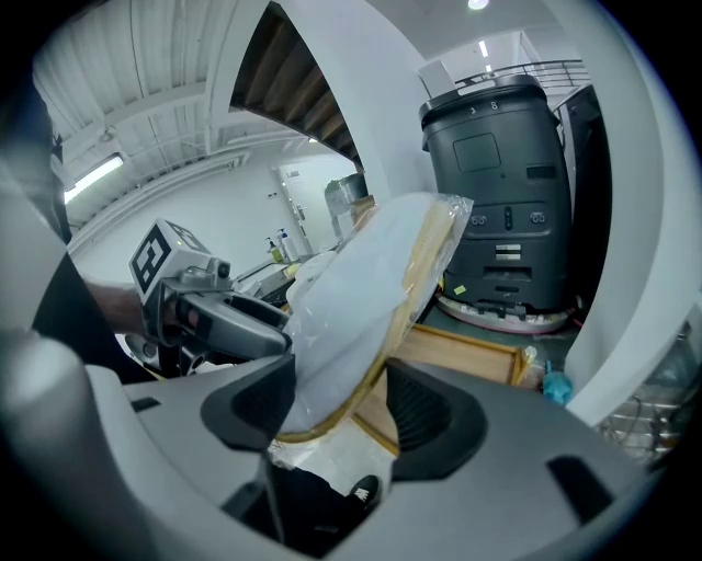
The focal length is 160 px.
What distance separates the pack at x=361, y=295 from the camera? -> Depth: 9.7 cm.
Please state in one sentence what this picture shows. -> The picture shows a gripper's jaws around a pale, tan-edged item wrapped in clear plastic, inside a white-walled room.
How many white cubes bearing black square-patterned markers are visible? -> There is one such cube visible.
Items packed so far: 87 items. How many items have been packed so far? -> So far, 87 items have been packed.
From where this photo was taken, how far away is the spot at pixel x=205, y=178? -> Around 171.9 cm.
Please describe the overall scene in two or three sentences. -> A wide-angle view shows a white-walled indoor area with gripper jaws in the foreground around a pale item in clear plastic. A tall dark machine stands on the right, and a wooden tray-like object lies below it. Wooden stairs are visible overhead, and a lit fixture hangs from the ceiling on the left.
